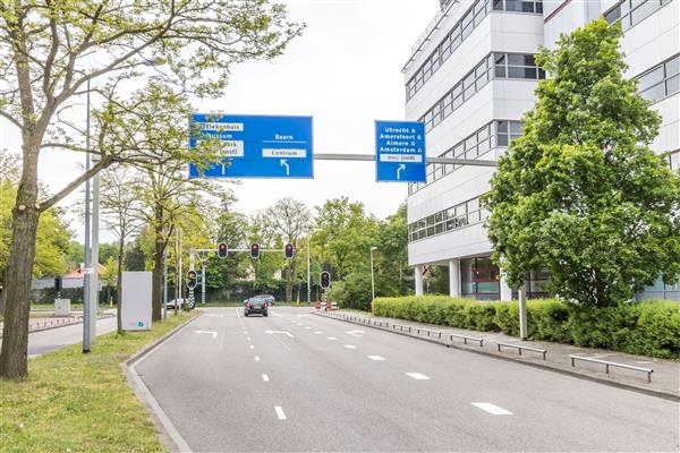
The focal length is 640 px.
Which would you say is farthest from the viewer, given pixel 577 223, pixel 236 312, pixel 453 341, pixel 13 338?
pixel 236 312

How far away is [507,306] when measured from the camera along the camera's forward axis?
24484mm

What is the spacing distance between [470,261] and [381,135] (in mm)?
20301

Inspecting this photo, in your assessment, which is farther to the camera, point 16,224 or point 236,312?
point 236,312

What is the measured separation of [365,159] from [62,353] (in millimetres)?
10785

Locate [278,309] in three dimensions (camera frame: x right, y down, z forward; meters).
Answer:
(-6.53, 8.81, 67.88)

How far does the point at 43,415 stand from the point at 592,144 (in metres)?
15.2

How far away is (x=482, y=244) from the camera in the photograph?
112 feet

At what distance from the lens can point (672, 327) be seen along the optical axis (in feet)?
50.9

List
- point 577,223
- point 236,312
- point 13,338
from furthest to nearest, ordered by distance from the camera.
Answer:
point 236,312 > point 577,223 > point 13,338

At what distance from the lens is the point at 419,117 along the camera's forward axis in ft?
153

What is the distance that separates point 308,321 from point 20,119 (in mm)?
30897

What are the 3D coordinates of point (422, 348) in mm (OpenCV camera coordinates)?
(2796, 4146, 21844)

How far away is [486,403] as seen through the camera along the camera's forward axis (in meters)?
10.5

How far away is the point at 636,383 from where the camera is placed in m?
12.2

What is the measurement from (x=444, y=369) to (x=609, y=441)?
772 cm

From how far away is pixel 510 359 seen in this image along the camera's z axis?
17188 millimetres

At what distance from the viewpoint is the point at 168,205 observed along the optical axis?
2869 cm

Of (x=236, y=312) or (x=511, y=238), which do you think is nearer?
(x=511, y=238)

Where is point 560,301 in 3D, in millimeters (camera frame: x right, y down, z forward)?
(7298, 2495, 21250)

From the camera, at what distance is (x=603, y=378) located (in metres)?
12.9

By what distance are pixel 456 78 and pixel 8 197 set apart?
28.1 m

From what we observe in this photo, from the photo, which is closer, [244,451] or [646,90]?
[244,451]
